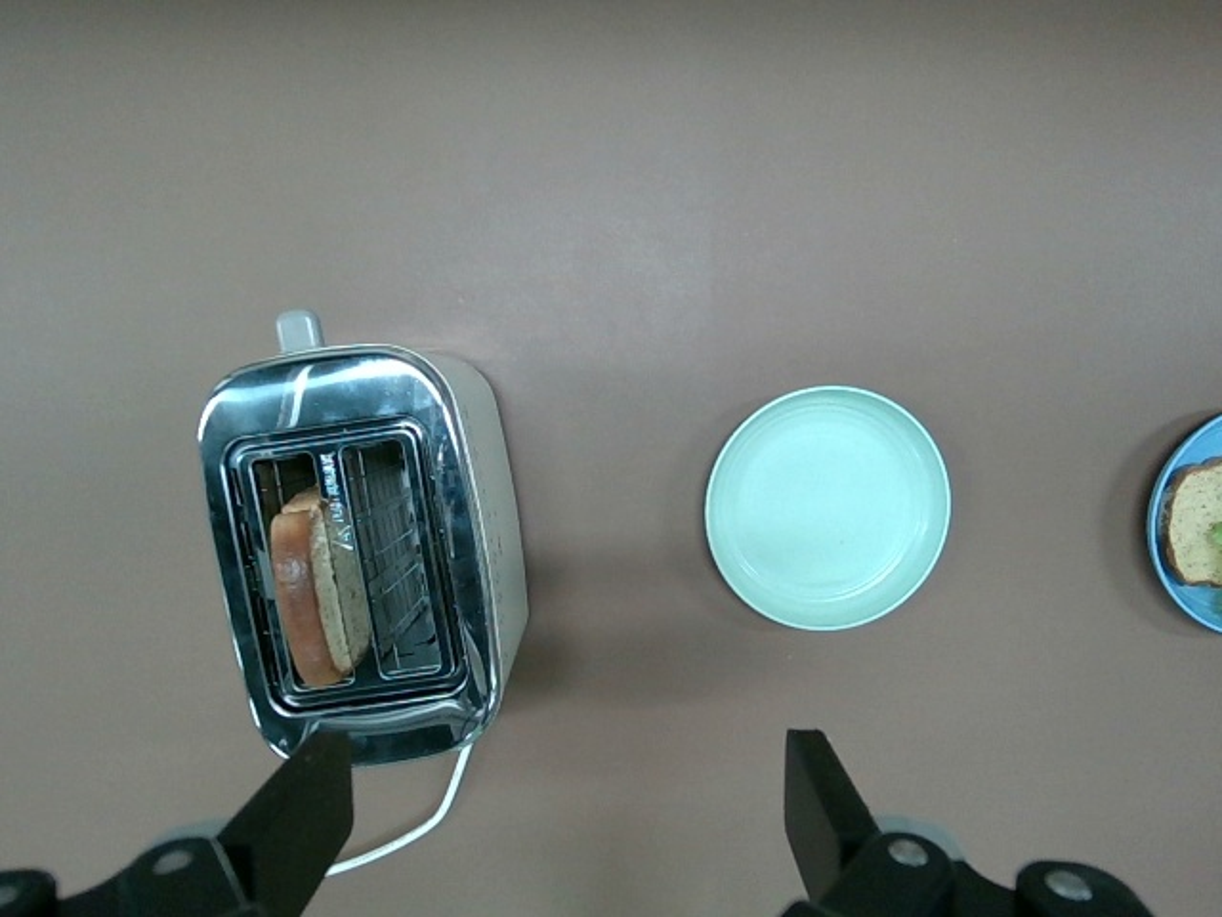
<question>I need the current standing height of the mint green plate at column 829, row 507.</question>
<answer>about 0.6 inches</answer>
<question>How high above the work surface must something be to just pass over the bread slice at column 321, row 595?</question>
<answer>about 8.8 inches</answer>
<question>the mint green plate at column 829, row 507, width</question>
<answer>about 7.8 inches</answer>
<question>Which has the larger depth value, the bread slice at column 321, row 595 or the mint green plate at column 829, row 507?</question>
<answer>the mint green plate</answer>
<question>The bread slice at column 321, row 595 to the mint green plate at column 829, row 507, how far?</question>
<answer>about 15.6 inches</answer>
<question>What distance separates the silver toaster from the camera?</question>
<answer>about 16.5 inches</answer>
